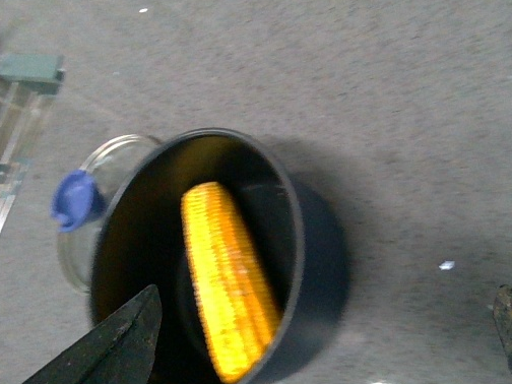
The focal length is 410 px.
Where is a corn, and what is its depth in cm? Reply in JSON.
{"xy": [236, 302], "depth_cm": 25.7}
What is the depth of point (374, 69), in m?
0.316
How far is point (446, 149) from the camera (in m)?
0.270
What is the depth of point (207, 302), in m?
0.263
